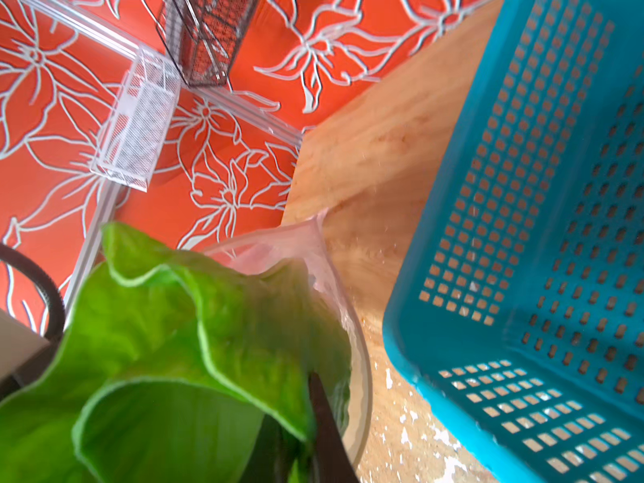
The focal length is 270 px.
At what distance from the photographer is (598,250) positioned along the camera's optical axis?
22.2 cm

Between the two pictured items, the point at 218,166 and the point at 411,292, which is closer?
the point at 411,292

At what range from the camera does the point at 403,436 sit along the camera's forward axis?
1.003 feet

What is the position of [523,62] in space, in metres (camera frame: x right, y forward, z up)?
(0.156, 0.223, 0.130)

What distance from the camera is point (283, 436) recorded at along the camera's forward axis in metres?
0.069

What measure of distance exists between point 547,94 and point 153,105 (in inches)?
26.13

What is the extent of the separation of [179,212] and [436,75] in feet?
2.072

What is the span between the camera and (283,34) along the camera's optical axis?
513 mm

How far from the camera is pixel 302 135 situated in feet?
2.742

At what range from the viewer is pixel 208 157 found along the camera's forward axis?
0.722 meters

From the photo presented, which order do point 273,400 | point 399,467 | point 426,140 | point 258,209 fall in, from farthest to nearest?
point 258,209 → point 426,140 → point 399,467 → point 273,400

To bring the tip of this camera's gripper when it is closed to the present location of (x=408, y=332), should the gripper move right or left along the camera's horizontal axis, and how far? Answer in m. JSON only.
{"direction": "right", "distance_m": 0.075}

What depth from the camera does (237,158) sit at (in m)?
0.765

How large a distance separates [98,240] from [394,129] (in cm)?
66.8

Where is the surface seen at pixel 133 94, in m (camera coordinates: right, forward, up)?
(-0.382, 0.508, 0.276)

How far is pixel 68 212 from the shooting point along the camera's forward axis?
0.559 metres

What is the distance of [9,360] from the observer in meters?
0.130

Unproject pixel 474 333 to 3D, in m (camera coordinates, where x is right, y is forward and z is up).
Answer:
(0.129, 0.245, -0.073)

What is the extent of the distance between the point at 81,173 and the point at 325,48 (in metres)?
0.597

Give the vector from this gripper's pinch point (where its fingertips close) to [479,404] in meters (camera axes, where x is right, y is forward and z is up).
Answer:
(0.103, 0.080, -0.043)

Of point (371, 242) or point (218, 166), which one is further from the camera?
point (218, 166)

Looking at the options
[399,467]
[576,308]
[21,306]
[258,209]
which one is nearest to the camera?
[576,308]

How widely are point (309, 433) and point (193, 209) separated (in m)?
0.734

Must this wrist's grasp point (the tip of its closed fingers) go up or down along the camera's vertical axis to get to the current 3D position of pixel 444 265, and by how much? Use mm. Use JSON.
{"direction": "up", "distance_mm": 30}

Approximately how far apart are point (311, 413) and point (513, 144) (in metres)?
0.254

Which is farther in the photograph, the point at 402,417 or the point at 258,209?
the point at 258,209

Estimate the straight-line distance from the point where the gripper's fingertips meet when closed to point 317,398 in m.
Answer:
0.017
